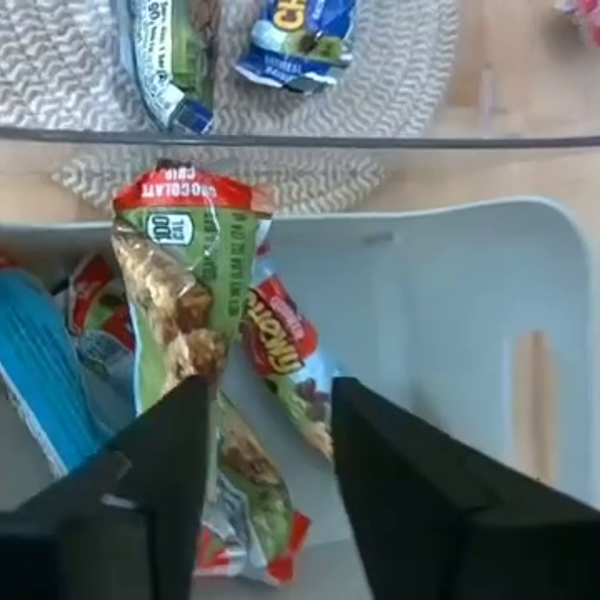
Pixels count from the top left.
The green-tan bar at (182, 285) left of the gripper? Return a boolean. true
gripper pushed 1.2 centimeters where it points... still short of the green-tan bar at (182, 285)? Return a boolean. true
